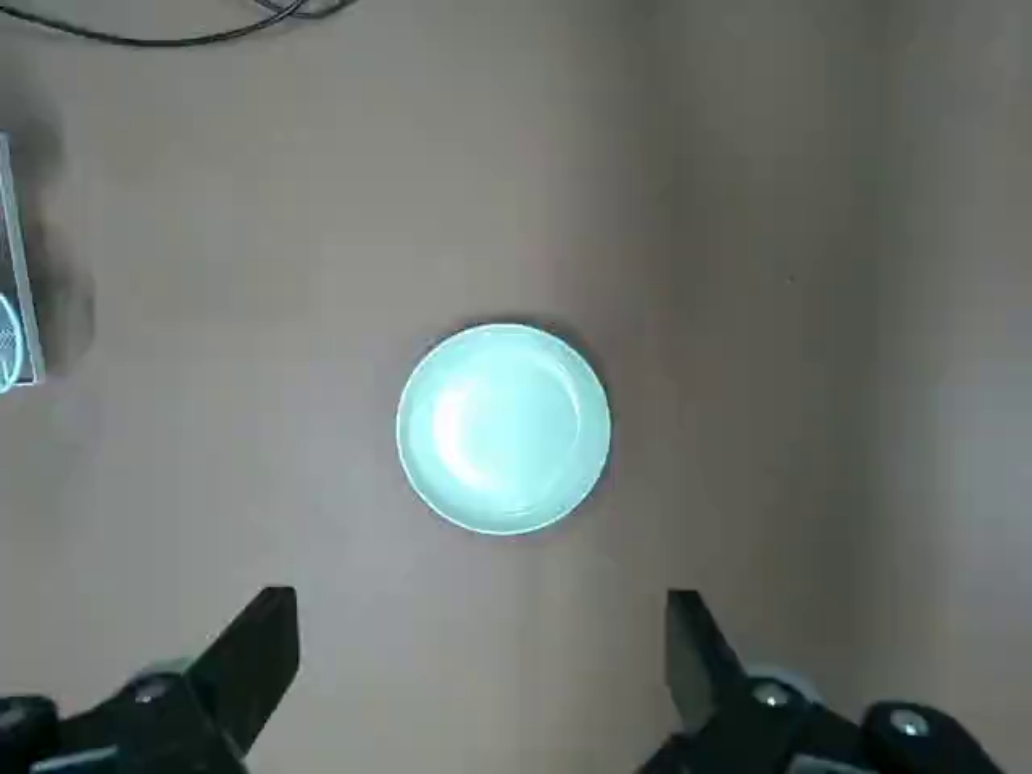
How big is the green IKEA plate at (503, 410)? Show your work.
Real size: about 20.2 cm
Opposite edges: (397, 429), (610, 429)
Size in pixels = 610 - 397 = 213 px
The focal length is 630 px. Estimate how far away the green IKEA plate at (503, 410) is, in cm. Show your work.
Depth = focal length * real size / size in pixels = 630 * 20.2 / 213 = 59.7 cm
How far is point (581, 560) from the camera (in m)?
0.62
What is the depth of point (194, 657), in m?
0.62
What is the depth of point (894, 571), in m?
0.62
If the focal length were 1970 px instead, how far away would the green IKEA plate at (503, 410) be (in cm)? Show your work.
Depth = focal length * real size / size in pixels = 1970 * 20.2 / 213 = 186.8 cm
